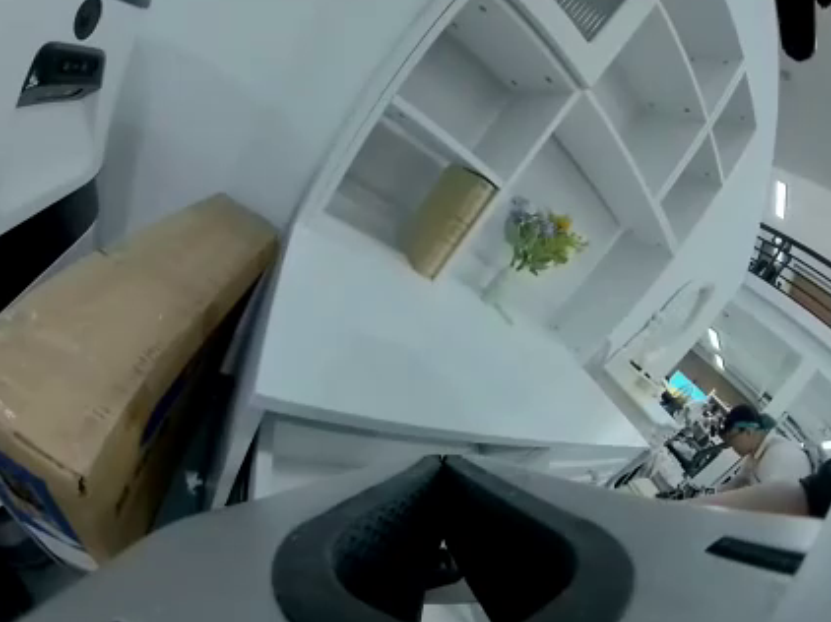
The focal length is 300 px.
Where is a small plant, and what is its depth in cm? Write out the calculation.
Position in the image: (542, 239)
Edge pixels: (531, 272), (553, 213)
Span in the image = sqrt((553 - 531)^2 + (272 - 213)^2) = 63 px
Real span ≈ 17.8 cm
Distance from the camera = focal length * real span / span in the image = 300 * 17.8 / 63 = 84.8 cm
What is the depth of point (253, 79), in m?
0.478
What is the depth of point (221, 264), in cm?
39.9
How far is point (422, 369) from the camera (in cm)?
35.1
